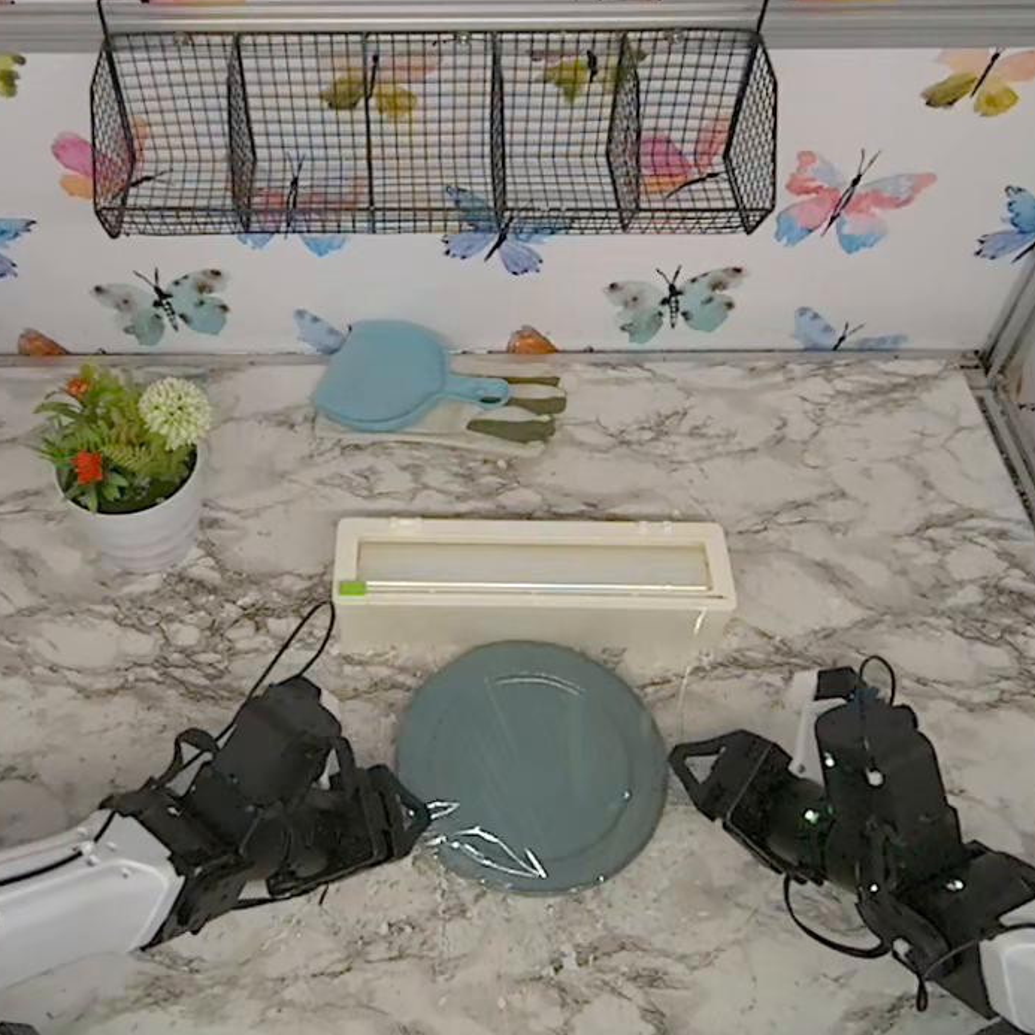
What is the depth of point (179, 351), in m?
1.263
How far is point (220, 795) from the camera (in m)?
0.696
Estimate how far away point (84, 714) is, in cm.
96.5
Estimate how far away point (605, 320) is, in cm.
123.8
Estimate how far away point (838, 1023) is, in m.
0.813
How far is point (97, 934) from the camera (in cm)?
57.5
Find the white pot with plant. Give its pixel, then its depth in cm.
(126, 462), 94.9 cm
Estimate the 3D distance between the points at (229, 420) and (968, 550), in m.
0.744
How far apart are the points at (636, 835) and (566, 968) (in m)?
0.113
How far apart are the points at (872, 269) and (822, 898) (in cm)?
64.2
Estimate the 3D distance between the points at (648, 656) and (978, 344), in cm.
57.5
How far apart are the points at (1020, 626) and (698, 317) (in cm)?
44.6
